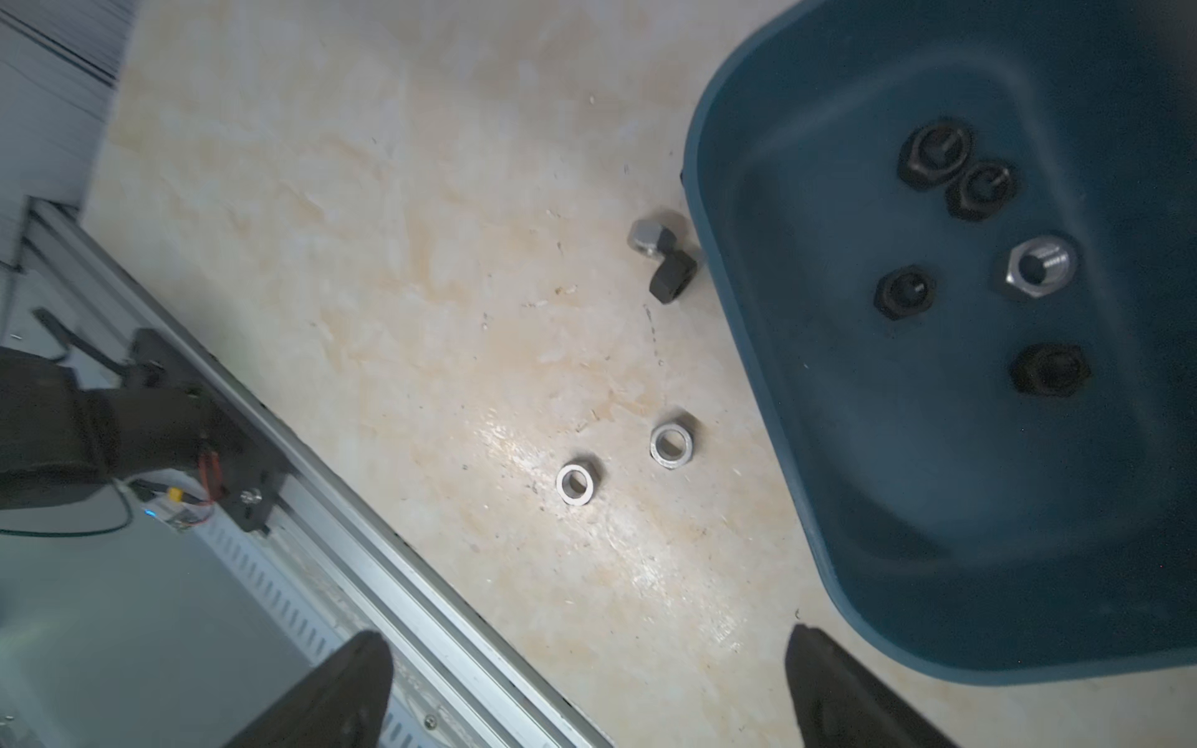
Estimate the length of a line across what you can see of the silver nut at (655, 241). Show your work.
Actual size ~ 2.5 cm
Edge pixels: (631, 227), (672, 250)
Size in the image = sqrt((672 - 631)**2 + (250 - 227)**2) = 47 px
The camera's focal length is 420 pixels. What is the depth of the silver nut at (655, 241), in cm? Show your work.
Depth = focal length * actual size / size in the image = 420 * 2.5 / 47 = 22.3 cm
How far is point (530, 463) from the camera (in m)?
0.277
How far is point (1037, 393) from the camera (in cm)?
18.4
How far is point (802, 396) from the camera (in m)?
0.220
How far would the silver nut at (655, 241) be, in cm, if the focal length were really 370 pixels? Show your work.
Depth = focal length * actual size / size in the image = 370 * 2.5 / 47 = 19.7 cm
